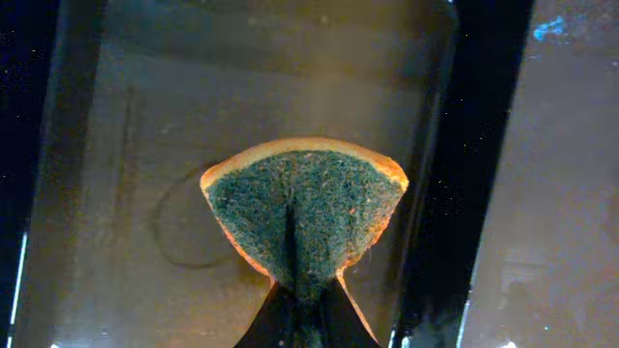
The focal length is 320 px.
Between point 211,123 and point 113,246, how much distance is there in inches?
2.72

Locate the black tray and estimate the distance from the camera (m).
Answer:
(127, 115), 0.135 m

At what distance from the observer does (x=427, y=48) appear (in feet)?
0.455

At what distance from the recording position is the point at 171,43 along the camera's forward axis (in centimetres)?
13.5

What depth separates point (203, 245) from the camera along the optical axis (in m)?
0.140

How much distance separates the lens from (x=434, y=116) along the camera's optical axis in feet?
0.463

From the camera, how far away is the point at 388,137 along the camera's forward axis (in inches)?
5.54

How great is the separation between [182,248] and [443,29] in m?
0.152

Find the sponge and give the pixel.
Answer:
(309,197)

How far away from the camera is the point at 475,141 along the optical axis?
0.467 ft

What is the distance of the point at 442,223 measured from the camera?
0.143 m

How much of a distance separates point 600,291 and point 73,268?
0.250 m

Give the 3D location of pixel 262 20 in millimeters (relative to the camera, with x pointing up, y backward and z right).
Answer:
(67, -136, -21)

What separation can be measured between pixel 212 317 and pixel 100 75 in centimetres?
11.6

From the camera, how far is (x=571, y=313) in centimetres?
15.5

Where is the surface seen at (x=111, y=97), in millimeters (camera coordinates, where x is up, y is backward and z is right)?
(33, -133, -85)
